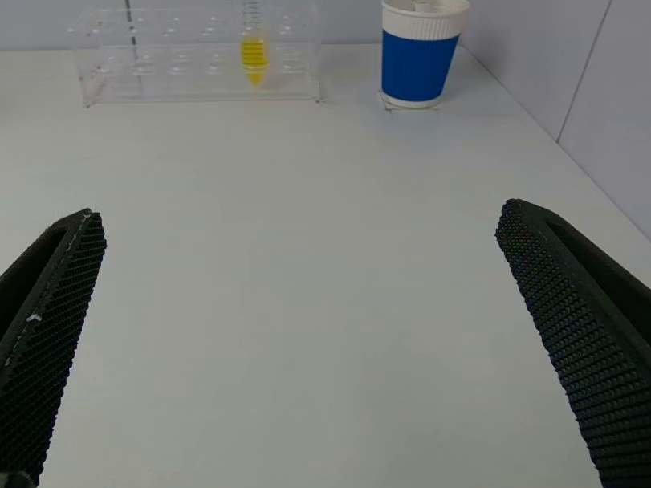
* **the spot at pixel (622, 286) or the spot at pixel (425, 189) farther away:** spot at pixel (425, 189)
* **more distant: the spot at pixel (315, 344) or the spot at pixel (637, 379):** spot at pixel (315, 344)
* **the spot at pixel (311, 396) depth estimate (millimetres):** 252
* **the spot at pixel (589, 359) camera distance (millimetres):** 95
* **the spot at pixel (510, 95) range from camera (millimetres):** 551
